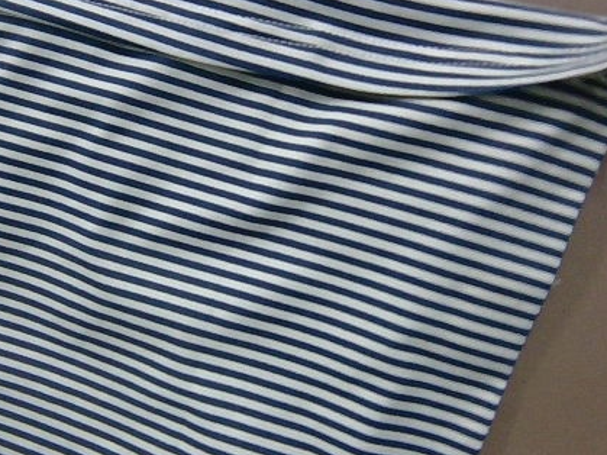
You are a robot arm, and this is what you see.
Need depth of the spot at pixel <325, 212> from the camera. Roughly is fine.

Around 28 cm.

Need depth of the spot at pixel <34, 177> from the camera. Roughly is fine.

Around 28 cm.

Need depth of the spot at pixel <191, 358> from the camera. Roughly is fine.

Around 28 cm.

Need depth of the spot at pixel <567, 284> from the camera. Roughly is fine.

Around 27 cm.

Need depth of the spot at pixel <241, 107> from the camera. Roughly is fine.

Around 28 cm.

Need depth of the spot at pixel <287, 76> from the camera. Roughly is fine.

Around 28 cm.

